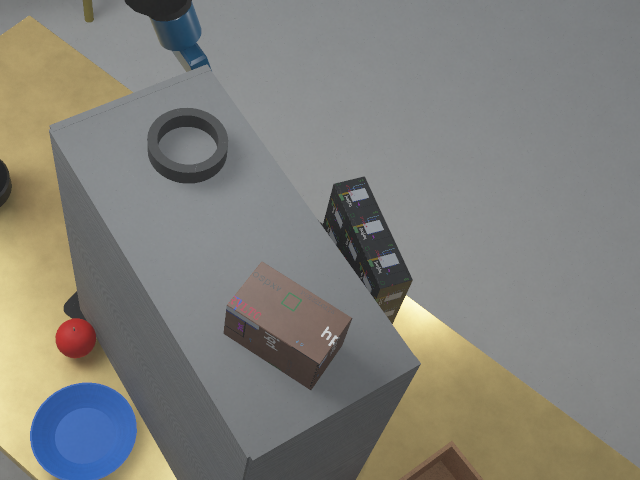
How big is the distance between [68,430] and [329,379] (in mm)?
620

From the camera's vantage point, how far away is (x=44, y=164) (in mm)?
1780

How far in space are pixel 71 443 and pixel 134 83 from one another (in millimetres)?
1572

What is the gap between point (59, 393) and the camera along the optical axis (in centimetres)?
153.8

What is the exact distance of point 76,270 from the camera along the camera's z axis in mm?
1496

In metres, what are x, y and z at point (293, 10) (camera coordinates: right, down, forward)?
(-0.086, -0.743, 3.106)

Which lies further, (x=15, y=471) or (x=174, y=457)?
(x=15, y=471)

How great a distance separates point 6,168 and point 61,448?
20.79 inches

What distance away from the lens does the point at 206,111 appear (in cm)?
125.7

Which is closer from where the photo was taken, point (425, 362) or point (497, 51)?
point (425, 362)

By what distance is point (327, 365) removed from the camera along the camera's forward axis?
1.086 m

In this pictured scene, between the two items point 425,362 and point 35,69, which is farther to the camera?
point 35,69

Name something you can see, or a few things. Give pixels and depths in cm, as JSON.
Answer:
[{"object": "plate", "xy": [83, 432], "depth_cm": 153.0}]

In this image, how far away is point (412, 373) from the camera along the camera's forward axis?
1128 millimetres

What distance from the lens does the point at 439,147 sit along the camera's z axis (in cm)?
290.1

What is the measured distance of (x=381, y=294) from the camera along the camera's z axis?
4.678 ft

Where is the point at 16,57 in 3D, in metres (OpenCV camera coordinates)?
(-0.600, -0.361, 1.897)

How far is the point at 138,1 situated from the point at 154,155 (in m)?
0.275
